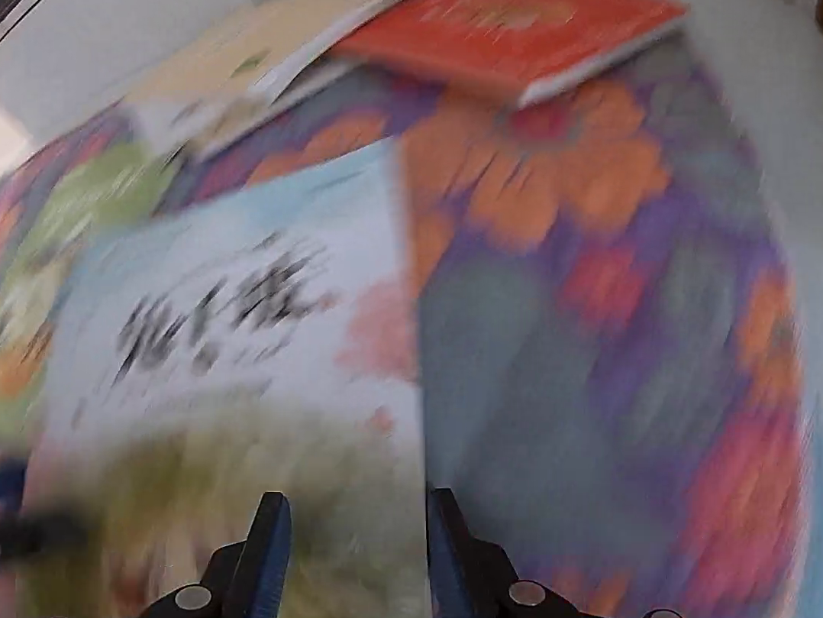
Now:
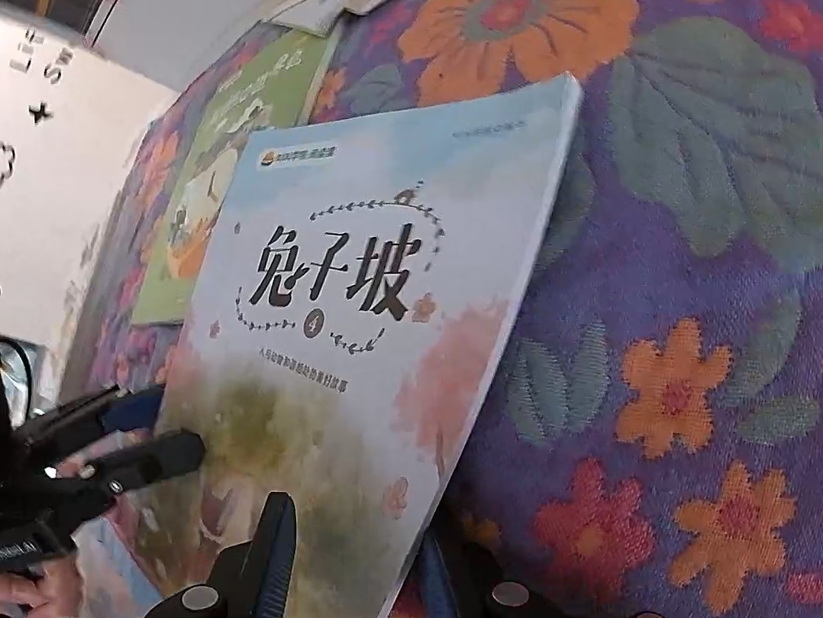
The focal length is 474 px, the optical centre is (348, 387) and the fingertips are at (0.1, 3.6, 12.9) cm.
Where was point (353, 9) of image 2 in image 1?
[192, 151]
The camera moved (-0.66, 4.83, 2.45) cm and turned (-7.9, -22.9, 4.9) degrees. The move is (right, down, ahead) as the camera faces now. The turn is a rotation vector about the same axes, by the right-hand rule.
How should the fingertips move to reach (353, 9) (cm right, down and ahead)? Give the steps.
Same point in image 1: (192, 151)
Lens distortion: too large to triangulate
Estimated depth ≈ 19.9 cm
Right of the camera ≈ 0.3 cm
Down from the camera ≈ -20.9 cm
From the fingertips = (right, down, depth) − fingertips = (0.3, -20.9, 19.9) − (0.1, 3.6, 12.9) = (0.2, -24.5, 7.0) cm
Between the fingers? no
